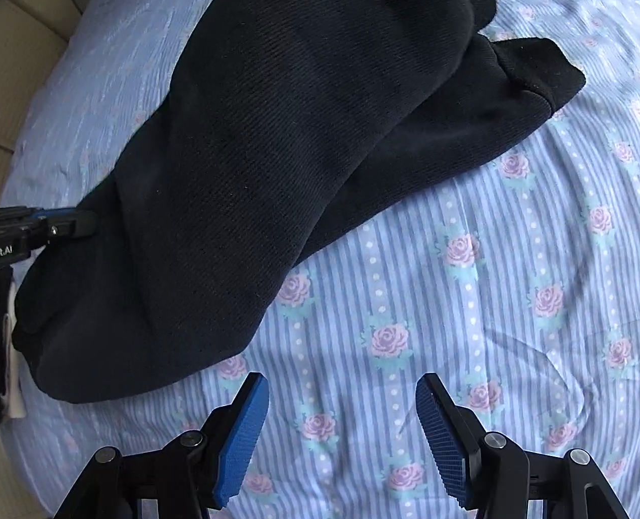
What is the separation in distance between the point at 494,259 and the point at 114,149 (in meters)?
0.399

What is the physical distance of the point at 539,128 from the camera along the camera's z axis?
0.167 m

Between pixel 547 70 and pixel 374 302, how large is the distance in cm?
20.3

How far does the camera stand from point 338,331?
186 mm

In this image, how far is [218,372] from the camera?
0.673 ft

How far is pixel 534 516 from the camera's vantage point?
12.0 centimetres

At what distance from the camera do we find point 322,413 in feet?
0.593

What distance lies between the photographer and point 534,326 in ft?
0.496

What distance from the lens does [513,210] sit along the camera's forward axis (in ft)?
0.545

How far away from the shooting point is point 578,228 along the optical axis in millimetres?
149

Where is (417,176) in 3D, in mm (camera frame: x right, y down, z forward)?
(58, -51, 175)

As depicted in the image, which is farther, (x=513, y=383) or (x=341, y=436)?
(x=341, y=436)

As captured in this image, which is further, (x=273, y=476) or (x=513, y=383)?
(x=273, y=476)

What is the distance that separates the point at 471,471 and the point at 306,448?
15.1 centimetres

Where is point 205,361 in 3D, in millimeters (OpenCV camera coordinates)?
(-78, 66, 188)

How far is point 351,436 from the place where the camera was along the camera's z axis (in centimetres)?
17.2

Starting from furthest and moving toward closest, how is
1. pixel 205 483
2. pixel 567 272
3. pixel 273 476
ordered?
1. pixel 273 476
2. pixel 567 272
3. pixel 205 483

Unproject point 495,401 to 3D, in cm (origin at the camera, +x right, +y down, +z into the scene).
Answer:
(10.7, 8.4, 15.1)

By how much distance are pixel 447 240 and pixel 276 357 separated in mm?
131

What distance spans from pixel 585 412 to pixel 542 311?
3.19 inches

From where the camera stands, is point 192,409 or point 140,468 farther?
point 192,409

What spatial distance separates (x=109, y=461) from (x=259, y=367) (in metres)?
0.144

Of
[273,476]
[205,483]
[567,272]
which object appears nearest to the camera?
[205,483]
